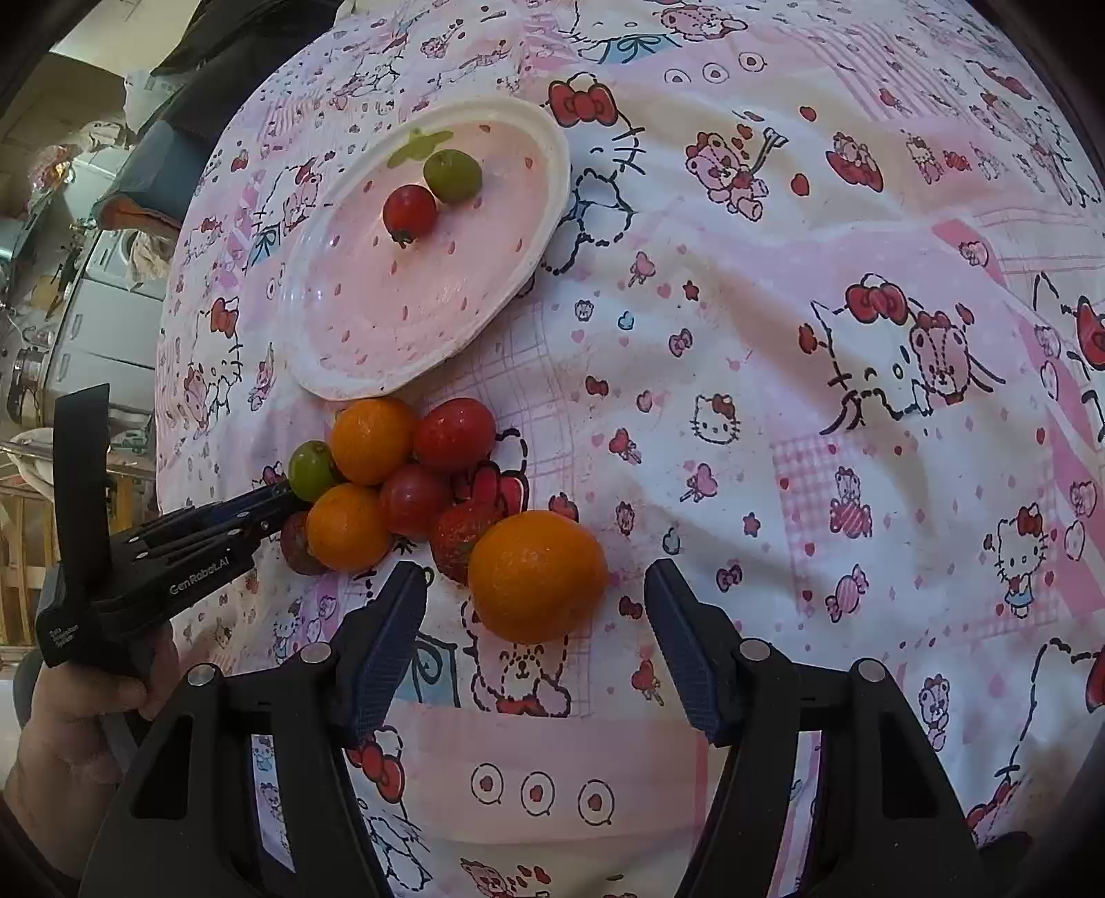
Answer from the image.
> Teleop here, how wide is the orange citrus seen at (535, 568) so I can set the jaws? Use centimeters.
4.1 cm
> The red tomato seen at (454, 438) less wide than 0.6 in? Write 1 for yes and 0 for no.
0
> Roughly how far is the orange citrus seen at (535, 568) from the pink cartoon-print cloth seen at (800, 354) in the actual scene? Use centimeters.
10.5 cm
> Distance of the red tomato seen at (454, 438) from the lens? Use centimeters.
16.7 cm
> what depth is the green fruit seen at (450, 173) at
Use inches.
7.4 in
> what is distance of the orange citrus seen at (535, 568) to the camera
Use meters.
0.114 m
